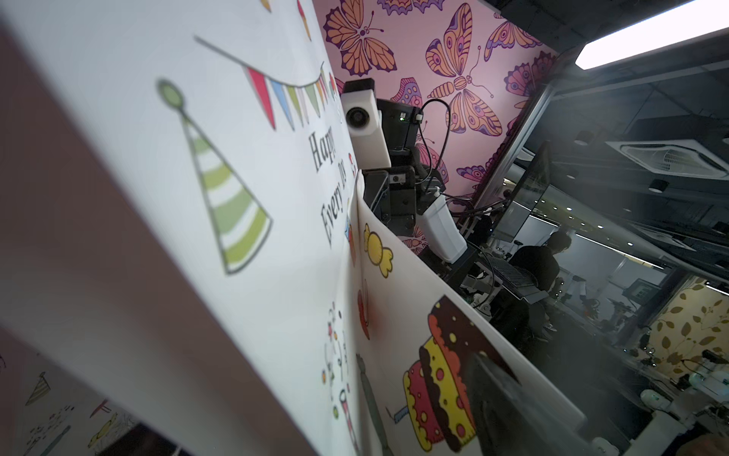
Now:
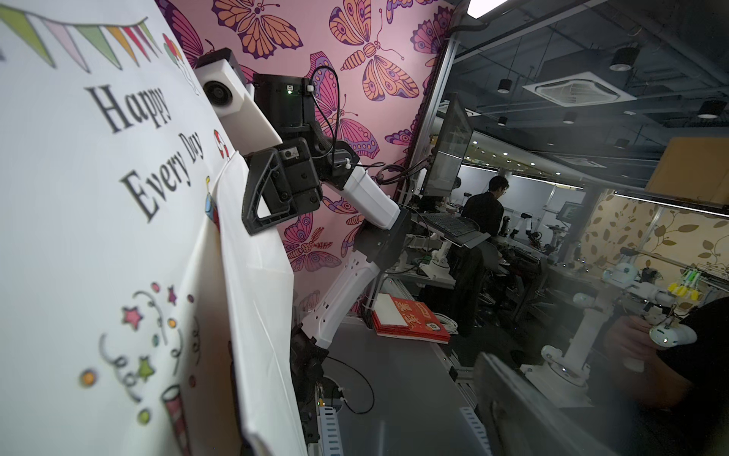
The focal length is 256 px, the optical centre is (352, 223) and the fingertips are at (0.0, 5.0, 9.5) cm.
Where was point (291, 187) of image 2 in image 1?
[391, 209]
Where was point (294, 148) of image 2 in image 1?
[403, 175]
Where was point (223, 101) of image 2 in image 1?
[358, 124]
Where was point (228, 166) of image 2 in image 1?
[356, 185]
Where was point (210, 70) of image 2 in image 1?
[357, 98]
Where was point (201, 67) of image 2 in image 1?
[346, 94]
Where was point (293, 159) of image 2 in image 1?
[399, 184]
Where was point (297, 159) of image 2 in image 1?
[402, 185]
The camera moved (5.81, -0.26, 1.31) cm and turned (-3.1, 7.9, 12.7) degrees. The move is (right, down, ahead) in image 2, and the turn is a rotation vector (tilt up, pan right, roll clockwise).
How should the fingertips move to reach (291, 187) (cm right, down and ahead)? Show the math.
Same point in image 1: (391, 209)
Lens distortion: small
Corrected for the turn = (391, 209) rotated by (3.1, -7.9, -12.7) degrees = (350, 191)
Parallax in x = 350 − 291 = 59 px
Pixels from centre = 350 − 352 = -2 px
Depth = (focal length × move right − pixels from centre × move ahead) ÷ parallax = (256 × 5.81 − (-2) × 1.31) ÷ 59 = (1487.36 − (-2.62)) ÷ 59 = 1489.98 ÷ 59 = 25.3 cm
Right of the camera ≈ -6.1 cm
Down from the camera ≈ -3.3 cm
Offset = (right, down, depth) − fingertips = (-6.1, -3.3, 25.3) − (0.0, 5.0, 9.5) = (-6.1, -8.3, 15.8) cm
Would closing now pinch that exact spot? no
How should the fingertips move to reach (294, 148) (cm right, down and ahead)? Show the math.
Same point in image 1: (403, 175)
Lens distortion: small
Corrected for the turn = (403, 175) rotated by (3.1, -7.9, -12.7) degrees = (355, 155)
Parallax in x = 355 − 294 = 61 px
Pixels from centre = 355 − 352 = 3 px
Depth = (focal length × move right − pixels from centre × move ahead) ÷ parallax = (256 × 5.81 − 3 × 1.31) ÷ 61 = (1487.36 − 3.93) ÷ 61 = 1483.43 ÷ 61 = 24.3 cm
Right of the camera ≈ -5.6 cm
Down from the camera ≈ -6.6 cm
Offset = (right, down, depth) − fingertips = (-5.6, -6.6, 24.3) − (0.0, 5.0, 9.5) = (-5.6, -11.6, 14.8) cm
Would closing now pinch that exact spot? no
